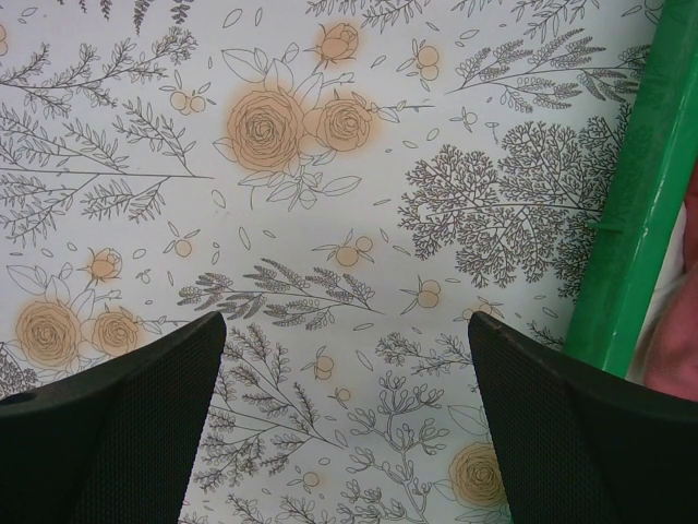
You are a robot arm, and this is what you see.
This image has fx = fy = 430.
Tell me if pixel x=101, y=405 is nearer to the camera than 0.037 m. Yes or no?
No

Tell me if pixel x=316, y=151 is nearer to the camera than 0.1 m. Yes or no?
No

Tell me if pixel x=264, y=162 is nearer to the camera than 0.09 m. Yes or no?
No

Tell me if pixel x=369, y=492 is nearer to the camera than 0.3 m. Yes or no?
Yes

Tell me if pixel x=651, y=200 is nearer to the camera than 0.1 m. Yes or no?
No

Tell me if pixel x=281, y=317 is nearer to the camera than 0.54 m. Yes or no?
Yes

